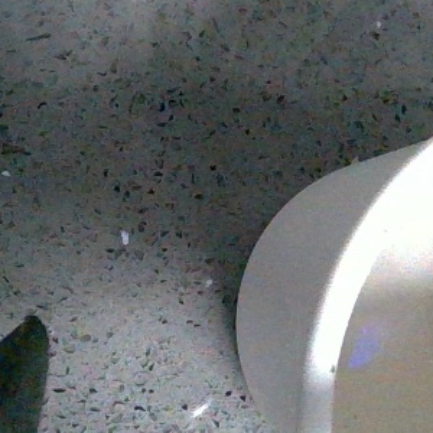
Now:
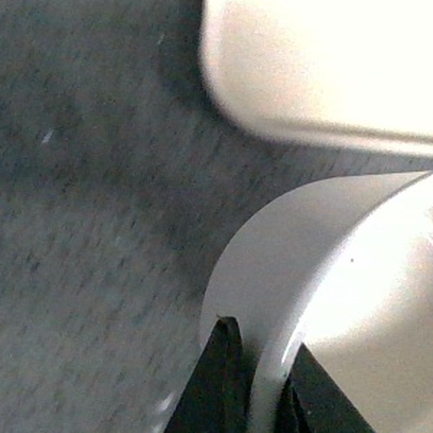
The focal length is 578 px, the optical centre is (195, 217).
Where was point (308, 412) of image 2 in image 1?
on the gripper
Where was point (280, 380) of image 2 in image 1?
on the gripper
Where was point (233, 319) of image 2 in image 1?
on the gripper
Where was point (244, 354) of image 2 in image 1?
on the gripper
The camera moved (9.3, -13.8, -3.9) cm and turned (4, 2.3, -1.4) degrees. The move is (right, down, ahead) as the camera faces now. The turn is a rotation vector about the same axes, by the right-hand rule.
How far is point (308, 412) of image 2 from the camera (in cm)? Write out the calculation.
In image 1: it moves with the camera, so can't triangulate
Depth by eye ≈ 7.6 cm
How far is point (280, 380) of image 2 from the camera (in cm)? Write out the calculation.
In image 1: it moves with the camera, so can't triangulate
Depth by eye ≈ 8.2 cm
